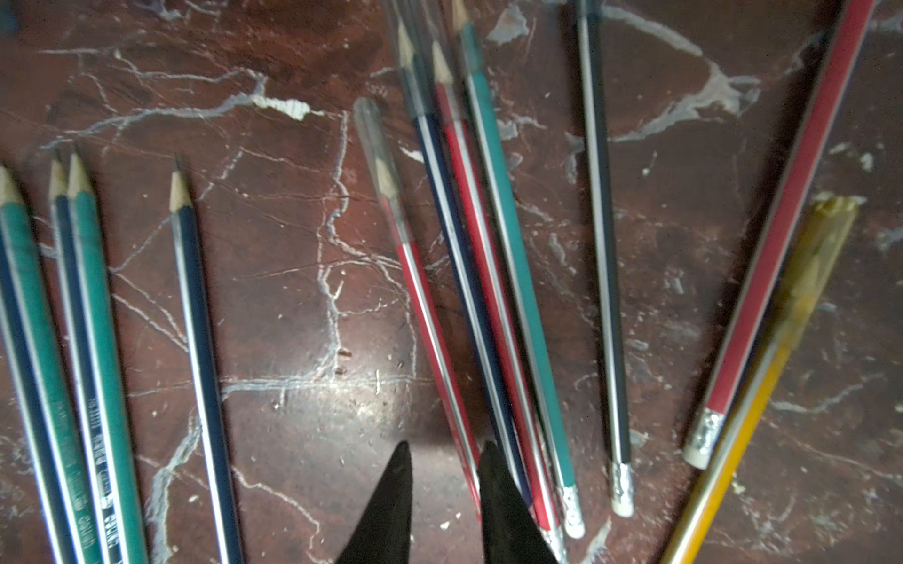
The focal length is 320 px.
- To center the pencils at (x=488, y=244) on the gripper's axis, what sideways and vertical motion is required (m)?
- right: 0.014 m, up: 0.050 m
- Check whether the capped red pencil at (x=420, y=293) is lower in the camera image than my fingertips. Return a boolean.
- false
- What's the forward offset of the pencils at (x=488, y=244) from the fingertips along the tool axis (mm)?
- 37 mm
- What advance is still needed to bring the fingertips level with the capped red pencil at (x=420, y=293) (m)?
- 0.033 m
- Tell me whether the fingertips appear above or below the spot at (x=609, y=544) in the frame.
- above
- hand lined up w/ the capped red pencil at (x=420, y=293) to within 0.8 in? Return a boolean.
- false
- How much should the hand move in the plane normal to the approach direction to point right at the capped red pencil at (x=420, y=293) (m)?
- left: 0.009 m, up: 0.035 m
